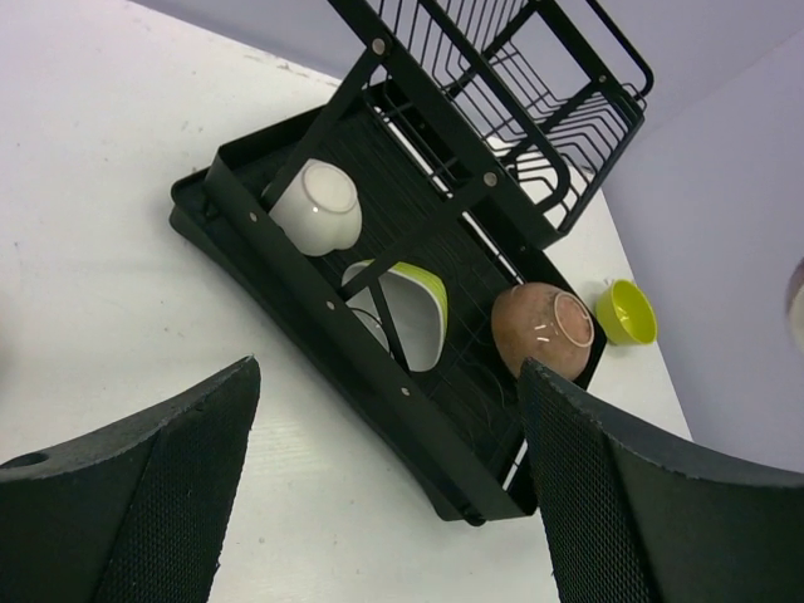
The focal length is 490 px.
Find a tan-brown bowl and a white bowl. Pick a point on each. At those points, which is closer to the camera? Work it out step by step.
Tan-brown bowl: at (540, 329), depth ≈ 51.6 cm
White bowl: at (318, 207), depth ≈ 42.9 cm
Comparison: 42.9 < 51.6
Closer: white bowl
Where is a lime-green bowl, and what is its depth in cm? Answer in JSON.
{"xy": [408, 302], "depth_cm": 41.1}
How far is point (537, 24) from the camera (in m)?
0.669
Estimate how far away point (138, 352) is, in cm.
39.1
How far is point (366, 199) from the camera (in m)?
0.559
